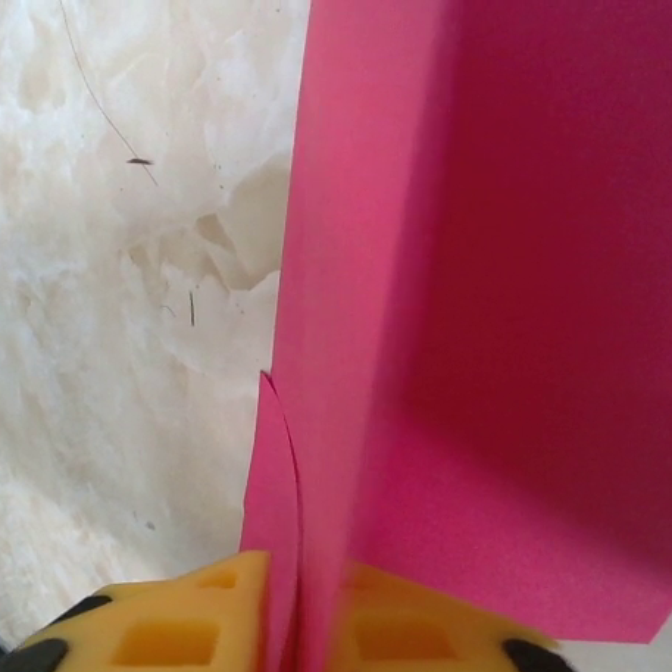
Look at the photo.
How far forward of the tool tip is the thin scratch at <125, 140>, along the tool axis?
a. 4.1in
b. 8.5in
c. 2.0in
a
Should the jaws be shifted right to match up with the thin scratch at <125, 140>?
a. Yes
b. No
b
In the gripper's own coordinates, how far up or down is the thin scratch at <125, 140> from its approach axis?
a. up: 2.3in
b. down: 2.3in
a
